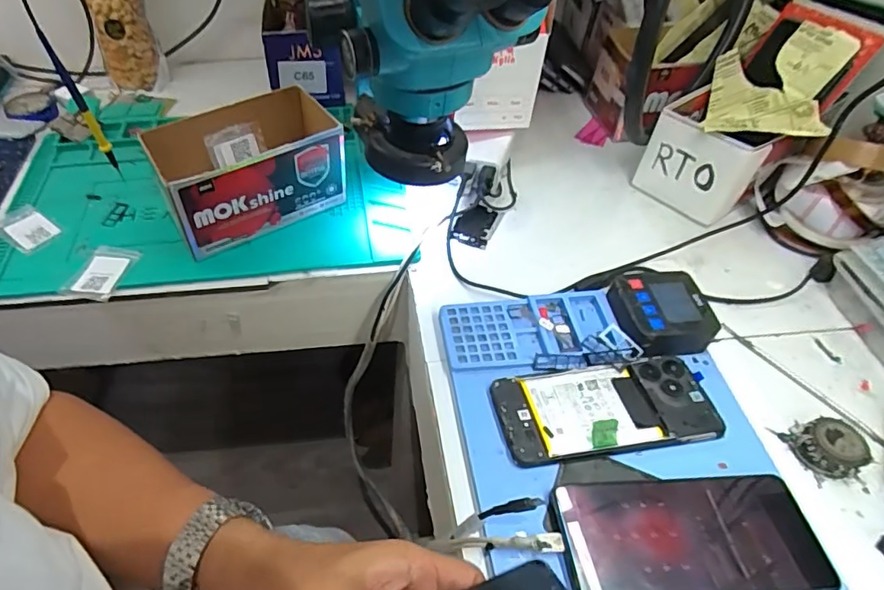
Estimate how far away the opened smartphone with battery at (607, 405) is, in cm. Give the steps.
Edges: (499, 429), (709, 396)
True size ≈ 16.3 cm
Size in the image = √((709 - 499)² + (429 - 396)²) = 213 px
Focal length ≈ 530 px
Depth = focal length · true size / size in the image = 530 · 16.3 / 213 = 40.6 cm
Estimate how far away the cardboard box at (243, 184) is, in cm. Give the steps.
Edges: (166, 196), (342, 128)
True size ≈ 19.6 cm
Size in the image = √((342 - 166)² + (196 - 128)²) = 189 px
Depth = focal length · true size / size in the image = 530 · 19.6 / 189 = 55.0 cm
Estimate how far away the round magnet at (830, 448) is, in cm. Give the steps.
Edges: (807, 422), (856, 476)
True size ≈ 5.4 cm
Size in the image = √((856 - 807)² + (476 - 422)²) = 73 px
Depth = focal length · true size / size in the image = 530 · 5.4 / 73 = 39.2 cm
